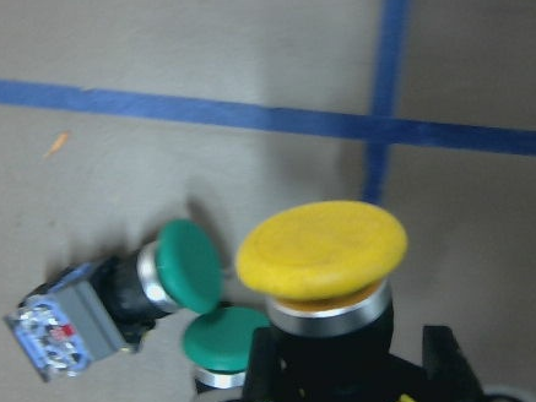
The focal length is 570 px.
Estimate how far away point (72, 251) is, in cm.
24.5
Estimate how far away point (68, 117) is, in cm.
23.2
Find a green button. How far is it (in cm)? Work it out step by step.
Location: (217, 341)
Opposite edges: (206, 369), (236, 307)
Span in the image = sqrt((236 - 206)**2 + (369 - 307)**2) = 69 px
Actual span ~ 2.9 cm
Distance = focal length * actual span / span in the image = 570 * 2.9 / 69 = 24.0 cm
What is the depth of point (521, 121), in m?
0.224
